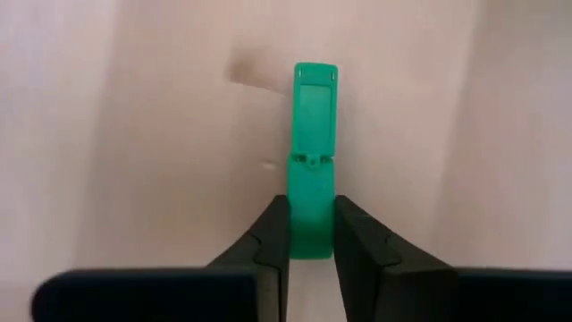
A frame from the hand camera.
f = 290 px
Q1. How far is the spot at column 312, row 116 to the spot at pixel column 182, row 27?
A1. 6.3 cm

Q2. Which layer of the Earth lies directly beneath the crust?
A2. The mantle

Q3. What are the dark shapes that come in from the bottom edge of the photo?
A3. Gripper fingers

Q4. Please determine how far apart the spot at pixel column 274, row 249 and the spot at pixel column 259, row 12 are.
A4. 9.2 cm

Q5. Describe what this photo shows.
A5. A long, narrow green object lies on a plain, pale beige or pinkish surface. Dark gripper fingers reach in from the bottom, one on each side of its lower end. The surface is softly blurred, with a faint brownish mark near the top of the object.

Q6. Compute the depth of the spot at pixel column 323, row 32 in camera coordinates.
A6. 11.6 cm

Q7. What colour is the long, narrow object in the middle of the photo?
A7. Green

